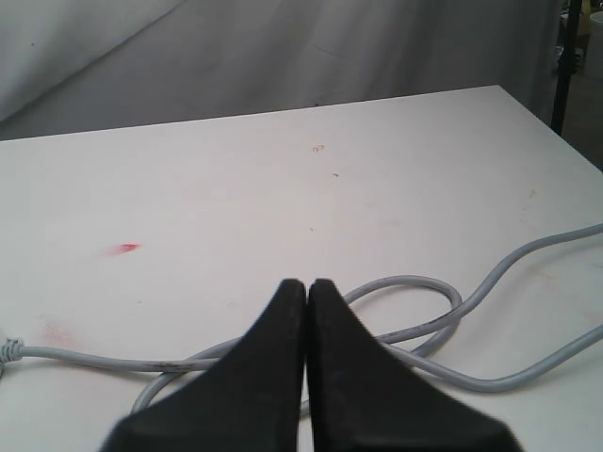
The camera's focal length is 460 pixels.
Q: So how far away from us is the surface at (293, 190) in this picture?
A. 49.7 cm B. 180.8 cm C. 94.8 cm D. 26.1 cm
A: A
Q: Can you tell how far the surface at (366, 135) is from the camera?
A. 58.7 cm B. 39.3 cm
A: A
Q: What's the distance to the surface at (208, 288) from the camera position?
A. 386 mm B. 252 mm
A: A
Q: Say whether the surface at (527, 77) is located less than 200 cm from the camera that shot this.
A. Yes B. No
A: A
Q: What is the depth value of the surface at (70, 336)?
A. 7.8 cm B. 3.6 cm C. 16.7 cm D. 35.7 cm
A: D
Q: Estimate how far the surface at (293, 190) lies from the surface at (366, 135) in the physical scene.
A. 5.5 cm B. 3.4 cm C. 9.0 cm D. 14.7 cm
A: D
